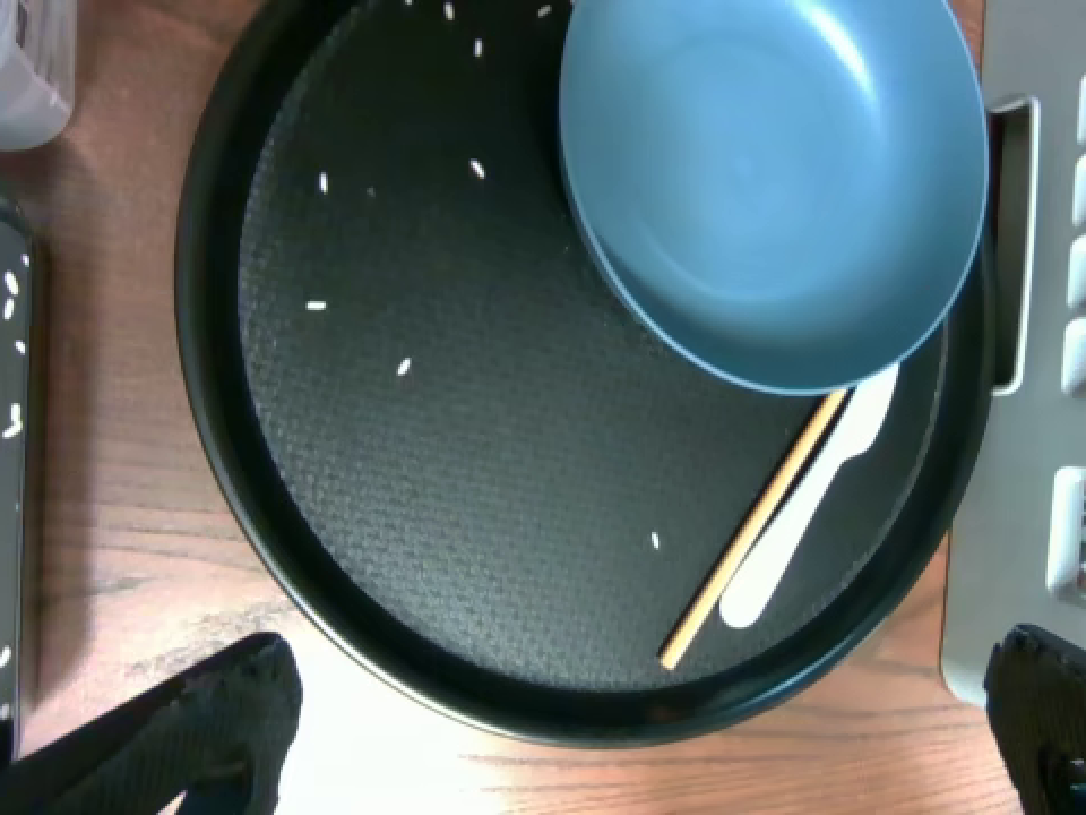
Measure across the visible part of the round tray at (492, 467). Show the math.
Actual span ≈ 33.9 cm
Edge pixels: (193, 161), (890, 608)
Span in pixels = √((890 − 193)² + (608 − 161)²) = 828 px
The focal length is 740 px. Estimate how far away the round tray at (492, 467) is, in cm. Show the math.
Distance from the camera = focal length × actual span / span in pixels = 740 × 33.9 / 828 = 30.3 cm
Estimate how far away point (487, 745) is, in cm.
29.7
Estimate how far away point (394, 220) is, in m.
0.272
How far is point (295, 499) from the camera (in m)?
0.260
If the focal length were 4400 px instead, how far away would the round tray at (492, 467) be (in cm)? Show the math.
Distance from the camera = focal length × actual span / span in pixels = 4400 × 33.9 / 828 = 180.1 cm
